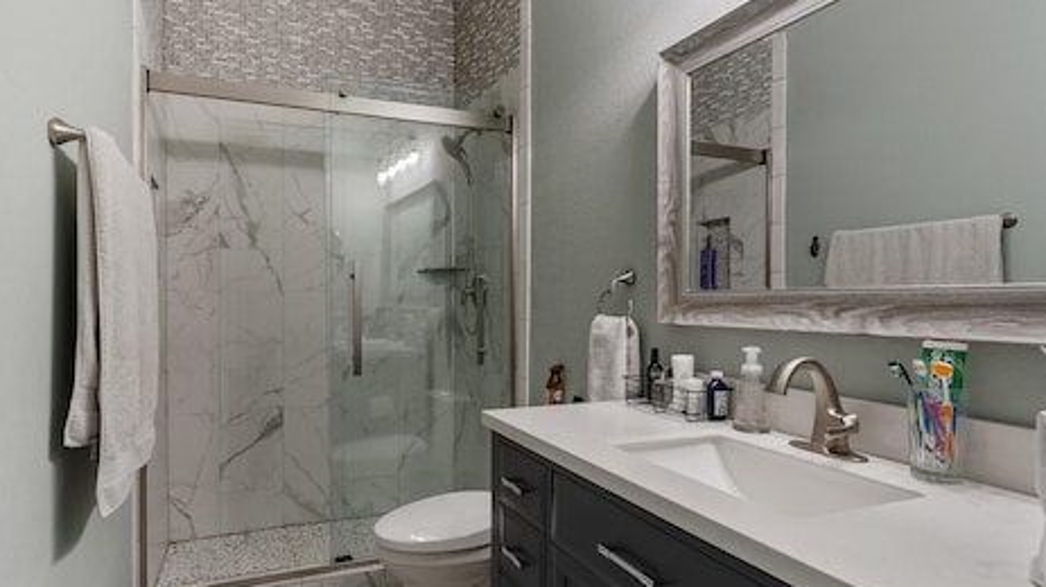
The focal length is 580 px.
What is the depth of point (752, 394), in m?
1.211
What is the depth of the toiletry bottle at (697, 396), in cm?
133.9
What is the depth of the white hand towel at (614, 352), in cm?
162.6
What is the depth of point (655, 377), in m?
1.512
